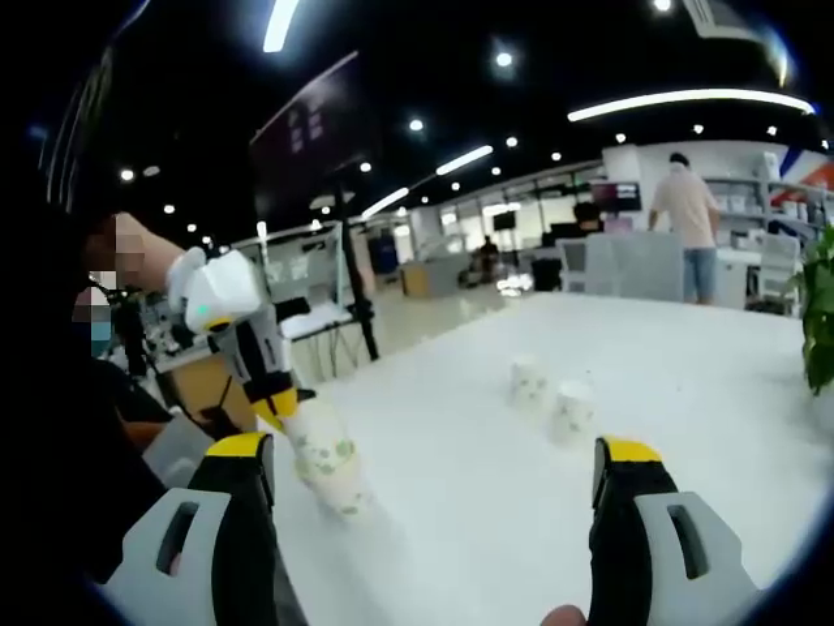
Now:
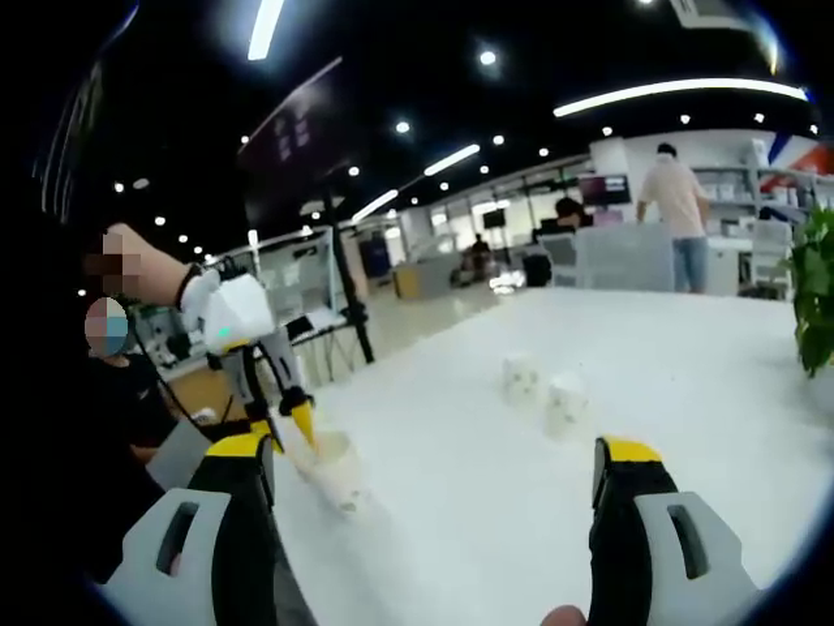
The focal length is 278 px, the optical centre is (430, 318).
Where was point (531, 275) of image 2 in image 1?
[538, 279]
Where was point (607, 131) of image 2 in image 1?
[621, 137]
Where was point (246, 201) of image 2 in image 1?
[256, 193]
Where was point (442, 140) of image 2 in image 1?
[455, 139]
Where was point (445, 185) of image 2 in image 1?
[456, 185]
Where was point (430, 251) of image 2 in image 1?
[439, 250]
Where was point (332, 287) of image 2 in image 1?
[340, 282]
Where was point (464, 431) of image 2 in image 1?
[468, 434]
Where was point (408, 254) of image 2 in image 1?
[416, 253]
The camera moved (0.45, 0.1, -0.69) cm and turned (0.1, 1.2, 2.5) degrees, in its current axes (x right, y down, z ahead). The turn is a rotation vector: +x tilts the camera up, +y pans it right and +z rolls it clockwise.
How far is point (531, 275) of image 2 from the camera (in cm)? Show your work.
Match in image 1: (538, 279)
Lens distortion: small
With the camera's turn undone = (538, 279) rotated by (-0.1, -1.2, -2.5) degrees = (530, 275)
Parallax in x = 530 - 531 = -1 px, too small to triangulate
Depth by eye: about 452.1 cm
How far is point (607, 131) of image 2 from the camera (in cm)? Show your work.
Match in image 1: (621, 137)
Lens distortion: too large to triangulate
Depth by eye: about 321.8 cm
